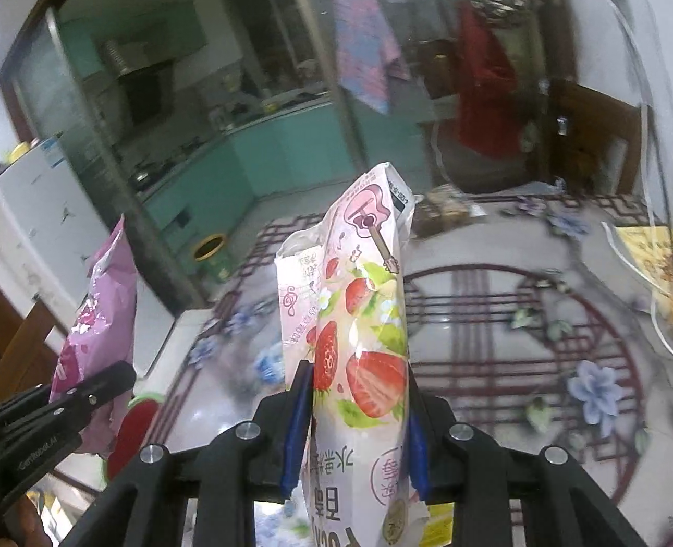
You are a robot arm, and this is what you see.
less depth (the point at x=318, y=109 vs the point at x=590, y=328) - The point at x=590, y=328.
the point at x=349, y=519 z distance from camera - 0.08 meters.
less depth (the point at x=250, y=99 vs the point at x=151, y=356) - The point at x=151, y=356.
